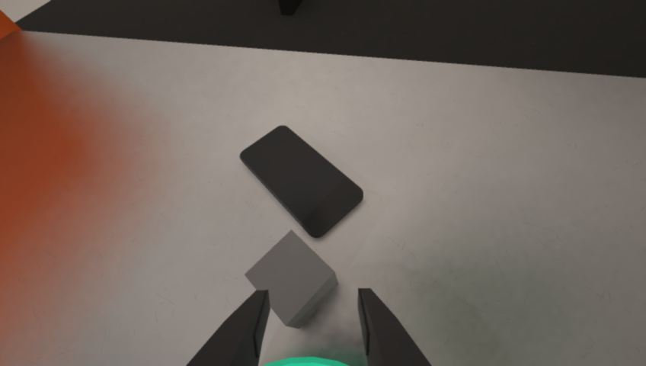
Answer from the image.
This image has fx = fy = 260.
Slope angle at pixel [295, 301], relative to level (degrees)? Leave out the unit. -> 0
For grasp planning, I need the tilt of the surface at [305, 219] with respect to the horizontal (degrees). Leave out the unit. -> 1
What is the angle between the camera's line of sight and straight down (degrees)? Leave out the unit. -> 32
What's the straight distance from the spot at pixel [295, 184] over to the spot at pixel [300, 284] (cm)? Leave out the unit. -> 12
